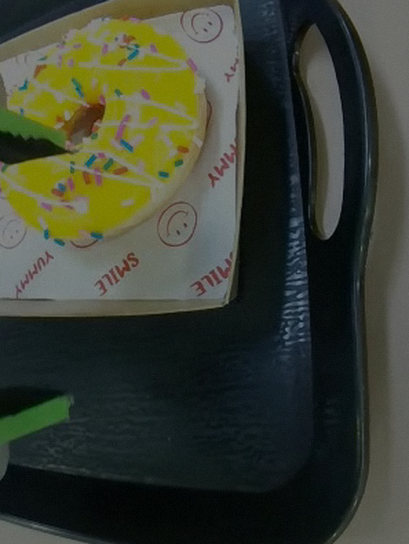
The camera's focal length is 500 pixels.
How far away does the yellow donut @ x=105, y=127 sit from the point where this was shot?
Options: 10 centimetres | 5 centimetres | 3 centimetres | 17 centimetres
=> 17 centimetres
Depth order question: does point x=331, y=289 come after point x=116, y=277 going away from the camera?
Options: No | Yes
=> No
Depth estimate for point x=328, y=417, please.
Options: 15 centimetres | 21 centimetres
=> 15 centimetres
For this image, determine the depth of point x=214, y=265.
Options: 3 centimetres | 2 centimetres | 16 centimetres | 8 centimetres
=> 16 centimetres
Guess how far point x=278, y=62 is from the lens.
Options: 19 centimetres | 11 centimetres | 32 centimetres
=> 19 centimetres
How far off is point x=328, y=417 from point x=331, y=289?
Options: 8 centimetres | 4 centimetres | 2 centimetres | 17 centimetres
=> 4 centimetres
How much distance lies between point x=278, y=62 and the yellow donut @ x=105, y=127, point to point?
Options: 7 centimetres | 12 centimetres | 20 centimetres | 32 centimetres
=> 7 centimetres
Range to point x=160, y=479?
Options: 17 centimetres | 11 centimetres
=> 17 centimetres
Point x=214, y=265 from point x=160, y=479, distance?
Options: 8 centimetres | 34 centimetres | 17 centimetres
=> 8 centimetres
